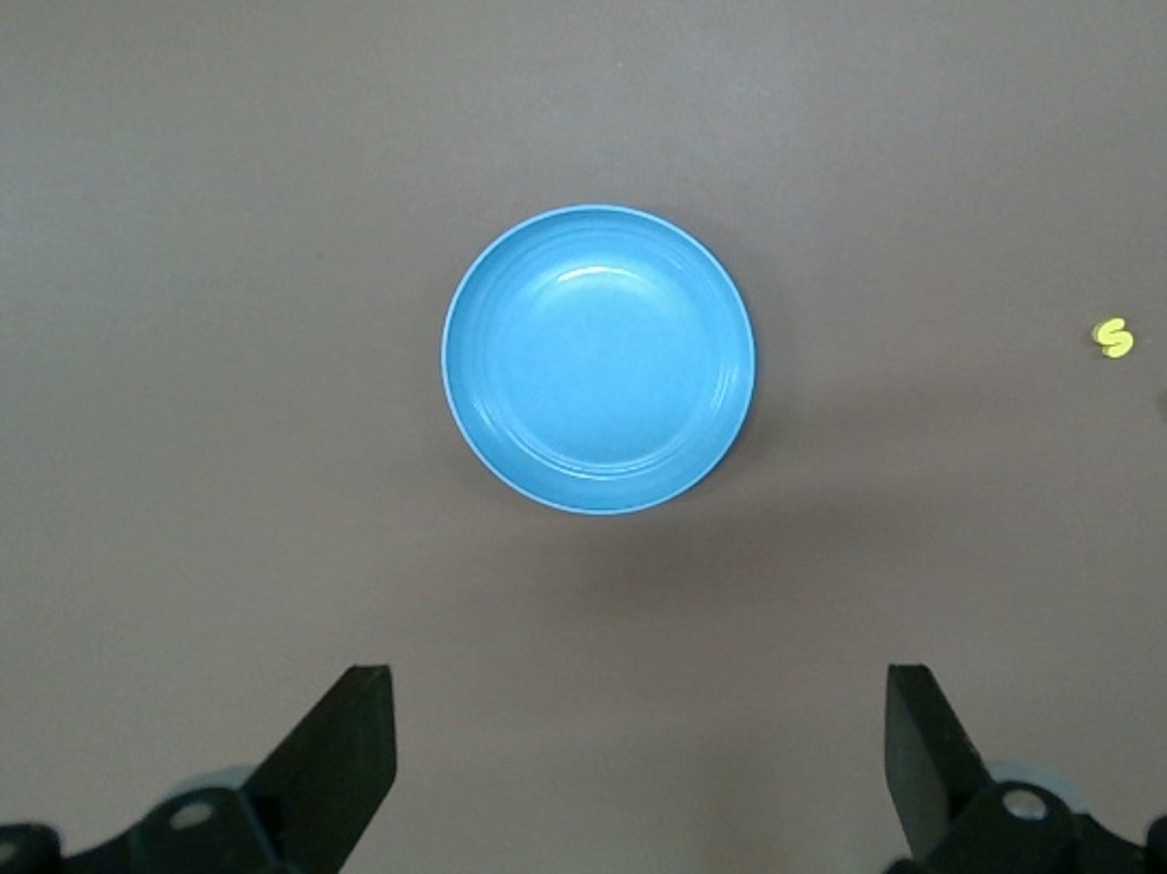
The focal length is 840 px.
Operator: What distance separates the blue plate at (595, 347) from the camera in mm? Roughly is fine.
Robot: 543 mm
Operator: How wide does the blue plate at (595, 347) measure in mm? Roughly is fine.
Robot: 198 mm
